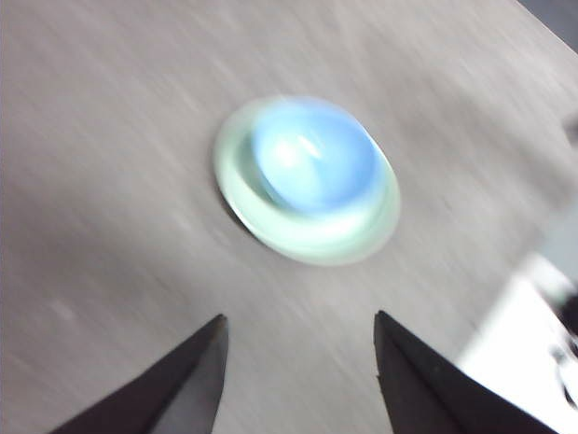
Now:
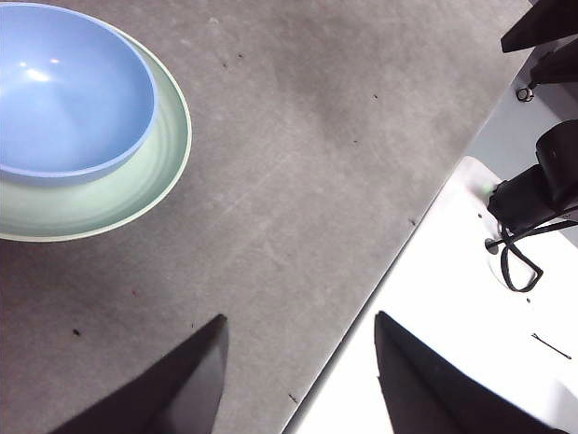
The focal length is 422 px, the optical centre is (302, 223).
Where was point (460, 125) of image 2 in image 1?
[527, 223]
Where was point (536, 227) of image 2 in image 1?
out of view
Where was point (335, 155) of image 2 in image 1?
[400, 261]
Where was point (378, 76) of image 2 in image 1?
[445, 177]
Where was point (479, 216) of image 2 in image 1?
[545, 321]
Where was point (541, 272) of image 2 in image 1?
out of view
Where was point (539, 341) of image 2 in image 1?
out of view
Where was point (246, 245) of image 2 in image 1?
[315, 352]
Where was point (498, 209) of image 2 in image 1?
[565, 317]
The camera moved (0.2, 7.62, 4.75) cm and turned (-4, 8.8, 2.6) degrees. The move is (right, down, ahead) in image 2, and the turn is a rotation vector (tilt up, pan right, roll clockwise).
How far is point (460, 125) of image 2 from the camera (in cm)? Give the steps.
Match in image 1: (527, 223)
Lens distortion: small
Corrected for the turn = (527, 223) rotated by (4, -8.8, -2.6) degrees = (449, 186)
Parallax in y = 186 - 125 = 61 px
Pixels from centre = 186 - 223 = -37 px
Depth = (focal length * move down - pixels from centre * move ahead) / parallax = (422 * 7.62 - (-37) * 4.75) / 61 = (3215.64 - (-175.75)) / 61 = 3391.39 / 61 = 55.6 cm
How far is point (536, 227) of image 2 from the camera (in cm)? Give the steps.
Match in image 1: out of view, so can't triangulate
Estimated depth ~ 45.8 cm
